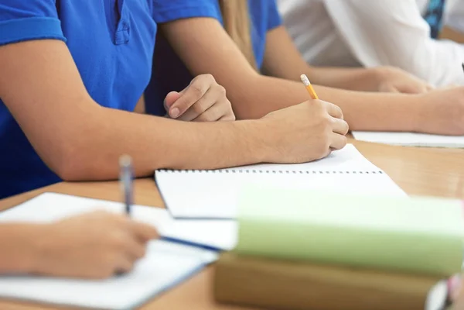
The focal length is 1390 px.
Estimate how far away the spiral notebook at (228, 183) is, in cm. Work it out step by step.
Edges: (163, 201), (383, 171)
True size: about 27.5 cm
Size in the image = sqrt((383 - 163)^2 + (201 - 171)^2) = 222 px
Distance = focal length * true size / size in the image = 1390 * 27.5 / 222 = 172.2 cm
